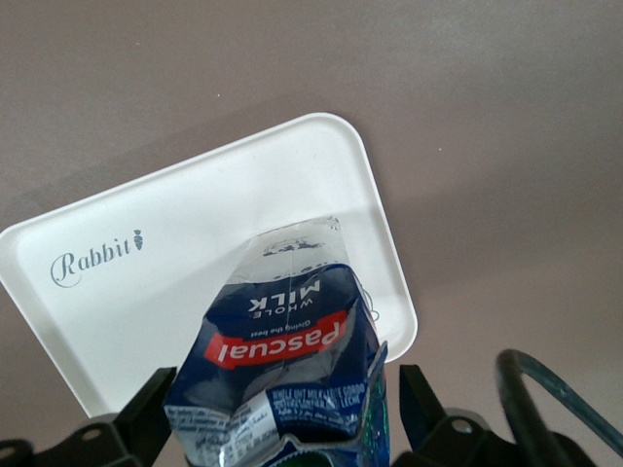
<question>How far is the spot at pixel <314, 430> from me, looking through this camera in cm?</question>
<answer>~11.1 centimetres</answer>
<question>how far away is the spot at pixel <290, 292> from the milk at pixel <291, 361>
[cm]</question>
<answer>~5.3 centimetres</answer>
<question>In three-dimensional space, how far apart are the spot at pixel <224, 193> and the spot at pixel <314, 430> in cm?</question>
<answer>~21.7 centimetres</answer>
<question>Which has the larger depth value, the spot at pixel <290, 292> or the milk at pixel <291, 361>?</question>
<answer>the spot at pixel <290, 292></answer>
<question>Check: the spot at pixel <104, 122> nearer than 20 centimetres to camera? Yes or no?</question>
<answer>no</answer>
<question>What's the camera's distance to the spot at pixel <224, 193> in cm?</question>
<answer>~29.6 centimetres</answer>
